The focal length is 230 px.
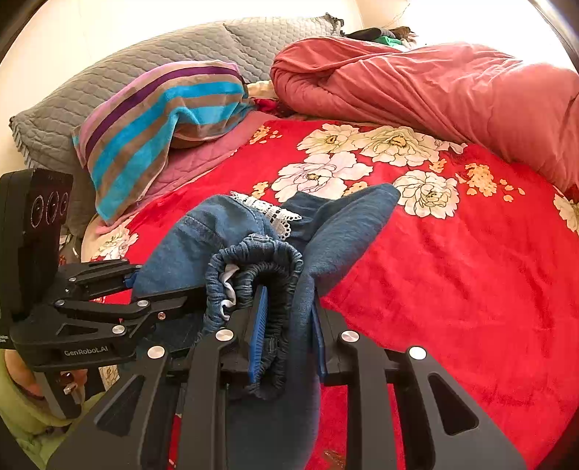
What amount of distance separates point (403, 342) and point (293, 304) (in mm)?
115

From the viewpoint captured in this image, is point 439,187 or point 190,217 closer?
point 190,217

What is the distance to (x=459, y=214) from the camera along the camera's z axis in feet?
0.754

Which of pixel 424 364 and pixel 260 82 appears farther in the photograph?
pixel 260 82

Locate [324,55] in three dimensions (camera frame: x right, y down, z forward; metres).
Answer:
(0.115, -0.579, 0.546)

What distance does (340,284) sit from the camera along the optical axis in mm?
212

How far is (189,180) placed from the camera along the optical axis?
1.860 feet

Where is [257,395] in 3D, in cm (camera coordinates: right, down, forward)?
(-1.6, 8.1, 9.2)

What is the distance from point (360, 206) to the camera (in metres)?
0.139

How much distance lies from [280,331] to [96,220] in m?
0.767

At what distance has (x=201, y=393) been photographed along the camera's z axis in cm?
4.8

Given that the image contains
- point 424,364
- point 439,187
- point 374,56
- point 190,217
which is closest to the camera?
point 424,364

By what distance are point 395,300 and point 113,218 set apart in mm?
643

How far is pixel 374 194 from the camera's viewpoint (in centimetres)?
14.3

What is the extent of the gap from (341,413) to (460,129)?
494 millimetres

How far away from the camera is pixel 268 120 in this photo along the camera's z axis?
653mm

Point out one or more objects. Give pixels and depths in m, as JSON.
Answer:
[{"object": "pillow", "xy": [160, 106], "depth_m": 0.446}, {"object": "gathered elastic waistband", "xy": [252, 259], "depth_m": 0.120}]

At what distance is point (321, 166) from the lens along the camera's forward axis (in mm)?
386
